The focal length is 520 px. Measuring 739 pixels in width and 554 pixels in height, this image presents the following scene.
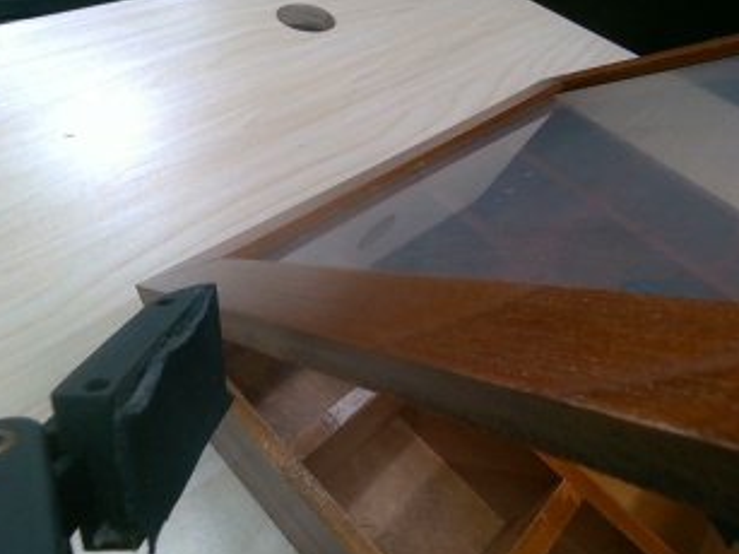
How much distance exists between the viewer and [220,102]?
0.34 meters

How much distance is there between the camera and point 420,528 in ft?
0.62

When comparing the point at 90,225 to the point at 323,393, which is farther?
the point at 90,225

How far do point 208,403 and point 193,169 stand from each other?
0.23 metres

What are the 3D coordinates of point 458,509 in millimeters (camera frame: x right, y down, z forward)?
(33, 87, 195)

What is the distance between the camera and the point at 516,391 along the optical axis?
70 millimetres

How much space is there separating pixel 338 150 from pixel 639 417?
290 millimetres

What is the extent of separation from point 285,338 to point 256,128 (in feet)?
0.78

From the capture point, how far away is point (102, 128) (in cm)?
30.1

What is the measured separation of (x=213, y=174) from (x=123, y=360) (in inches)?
9.27

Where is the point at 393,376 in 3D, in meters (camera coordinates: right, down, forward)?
(0.004, 0.017, 0.091)

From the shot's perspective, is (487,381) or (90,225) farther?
(90,225)

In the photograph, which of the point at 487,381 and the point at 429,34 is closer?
the point at 487,381

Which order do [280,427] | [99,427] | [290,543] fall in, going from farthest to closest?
[280,427], [290,543], [99,427]

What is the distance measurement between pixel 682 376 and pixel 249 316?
9.8 centimetres

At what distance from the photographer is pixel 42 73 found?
1.063ft

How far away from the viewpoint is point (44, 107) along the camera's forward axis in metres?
0.30

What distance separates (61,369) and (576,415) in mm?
208

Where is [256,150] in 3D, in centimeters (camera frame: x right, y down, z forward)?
(-6.8, -7.6, 31.3)

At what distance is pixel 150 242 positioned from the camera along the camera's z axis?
0.838ft

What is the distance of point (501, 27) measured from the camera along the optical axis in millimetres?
490

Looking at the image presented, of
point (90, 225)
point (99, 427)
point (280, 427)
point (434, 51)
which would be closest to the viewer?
point (99, 427)

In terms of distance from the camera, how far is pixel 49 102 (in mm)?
308
